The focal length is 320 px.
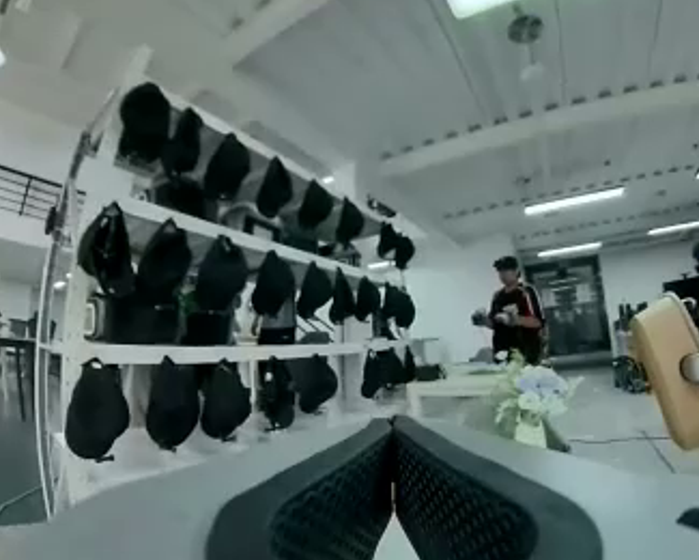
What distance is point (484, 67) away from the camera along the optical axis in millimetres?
1927

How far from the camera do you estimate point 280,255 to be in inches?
52.57

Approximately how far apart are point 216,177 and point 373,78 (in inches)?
64.51

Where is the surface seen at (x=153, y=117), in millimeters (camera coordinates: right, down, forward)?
(-593, -474, 833)

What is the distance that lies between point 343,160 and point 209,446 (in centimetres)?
239.6

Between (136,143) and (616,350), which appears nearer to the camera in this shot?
(136,143)

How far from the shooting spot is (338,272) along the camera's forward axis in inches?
63.89

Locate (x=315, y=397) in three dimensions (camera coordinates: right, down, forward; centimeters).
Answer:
(-14.7, 49.4, 133.7)

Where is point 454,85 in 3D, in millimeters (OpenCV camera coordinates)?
(782, -1472, 2128)

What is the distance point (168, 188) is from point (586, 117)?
3.010 metres

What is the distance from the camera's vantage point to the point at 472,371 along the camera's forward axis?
7.062 feet

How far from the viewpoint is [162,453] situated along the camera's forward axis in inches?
37.99

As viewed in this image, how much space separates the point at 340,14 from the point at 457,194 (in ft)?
9.245

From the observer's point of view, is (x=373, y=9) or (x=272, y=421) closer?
(x=272, y=421)

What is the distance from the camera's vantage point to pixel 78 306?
0.690 m

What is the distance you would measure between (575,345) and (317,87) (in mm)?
5490

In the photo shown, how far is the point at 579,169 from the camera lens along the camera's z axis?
3.169 m

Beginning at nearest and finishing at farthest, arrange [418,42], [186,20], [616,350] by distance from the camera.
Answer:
1. [186,20]
2. [418,42]
3. [616,350]

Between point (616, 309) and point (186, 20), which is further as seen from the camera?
point (616, 309)

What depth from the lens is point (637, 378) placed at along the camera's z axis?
3.260 meters

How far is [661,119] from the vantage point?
2113mm

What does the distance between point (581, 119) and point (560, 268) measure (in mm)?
3521

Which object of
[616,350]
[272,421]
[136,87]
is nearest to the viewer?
[136,87]
